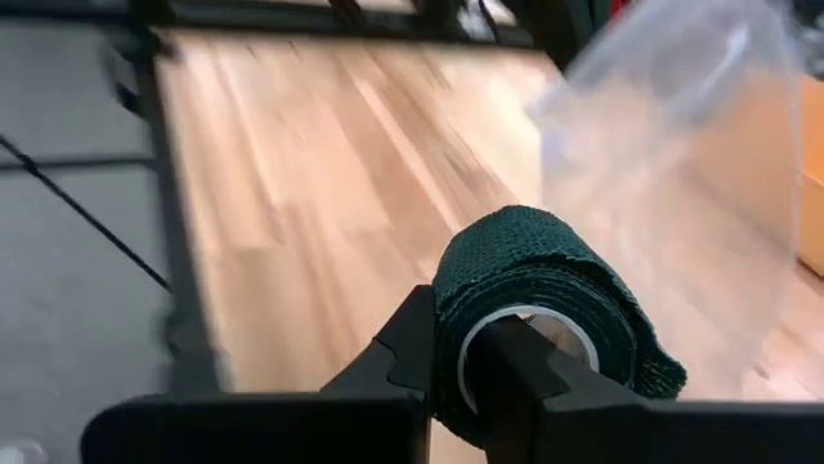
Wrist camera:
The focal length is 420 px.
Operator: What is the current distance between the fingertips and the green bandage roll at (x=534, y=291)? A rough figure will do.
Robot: 0.03 m
